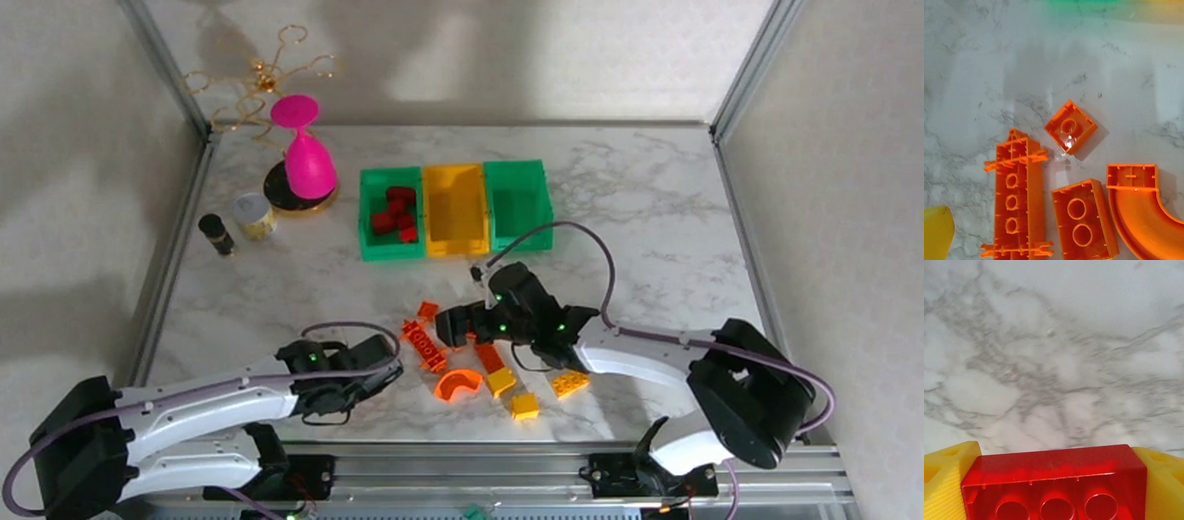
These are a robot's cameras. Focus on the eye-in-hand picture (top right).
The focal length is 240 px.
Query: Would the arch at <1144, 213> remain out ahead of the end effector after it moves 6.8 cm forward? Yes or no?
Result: no
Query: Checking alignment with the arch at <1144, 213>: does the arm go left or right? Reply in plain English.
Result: The arch at <1144, 213> lies to the gripper's right.
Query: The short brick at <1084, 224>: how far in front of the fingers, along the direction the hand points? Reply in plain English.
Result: The fingertips would draw level with the short brick at <1084, 224> after a forward move of 3.9 cm.
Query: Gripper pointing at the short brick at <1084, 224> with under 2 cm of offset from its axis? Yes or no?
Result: no
